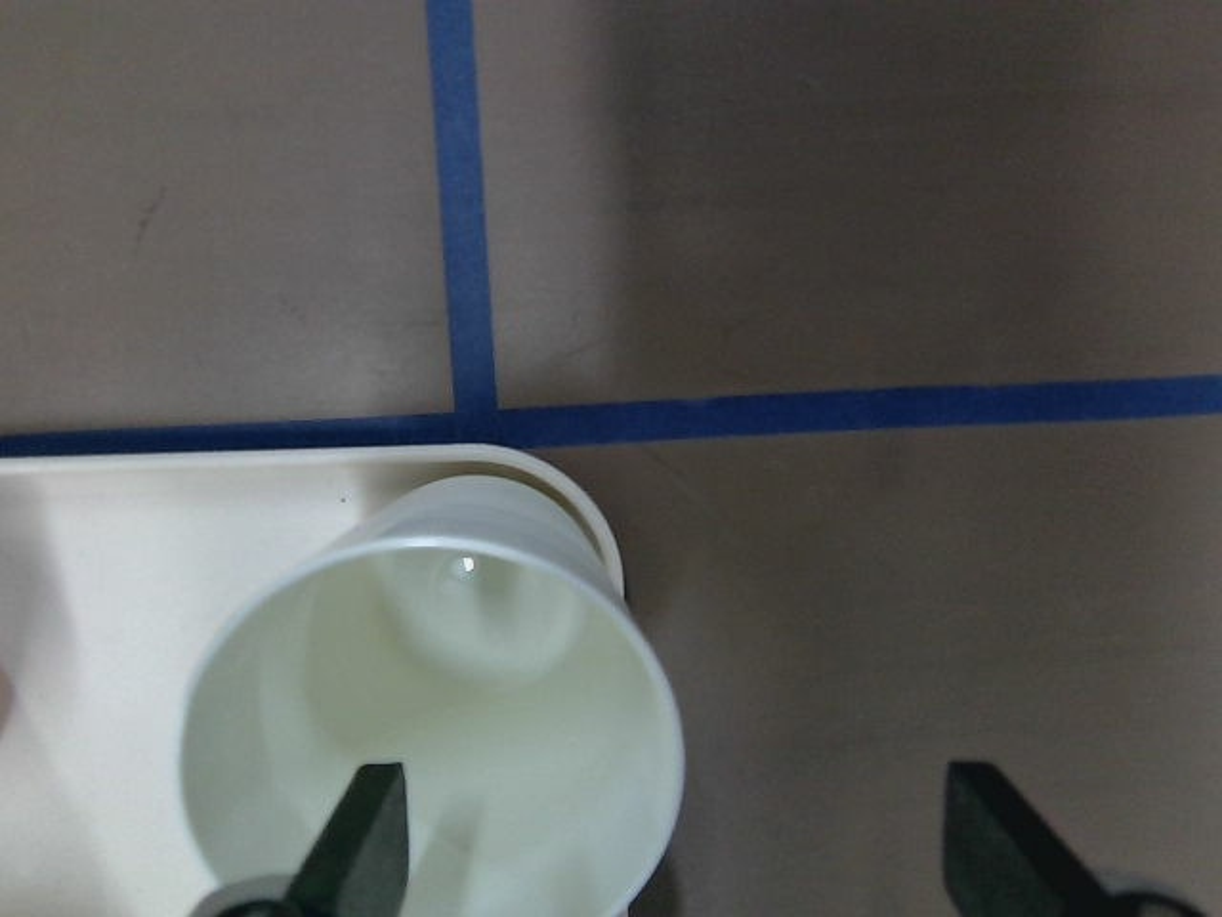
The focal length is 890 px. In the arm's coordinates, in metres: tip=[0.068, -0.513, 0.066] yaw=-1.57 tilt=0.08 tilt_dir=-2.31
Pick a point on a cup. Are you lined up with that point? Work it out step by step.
Cup: at (461, 640)
Where the gripper would land: (650, 645)
Offset right in the picture ≈ -0.047 m
Offset up in the picture ≈ 0.004 m
Picture right, in the arm's axes = (cos(yaw), sin(yaw)) = (cos(-1.57), sin(-1.57)) = (0.001, -1.000)
Picture up, in the arm's axes = (-sin(yaw), cos(yaw)) = (1.000, 0.001)
Move = offset right · picture right + offset up · picture up = -0.047 · (0.001, -1.000) + 0.004 · (1.000, 0.001) = (0.004, 0.047) m
New position = tip + move = (0.068, -0.513) + (0.004, 0.047) = (0.072, -0.466) m
Distance to move = √(0.004² + 0.047²) = 0.047 m
Lined up (within 0.02 m)? 0.047 ≥ 0.02, so no
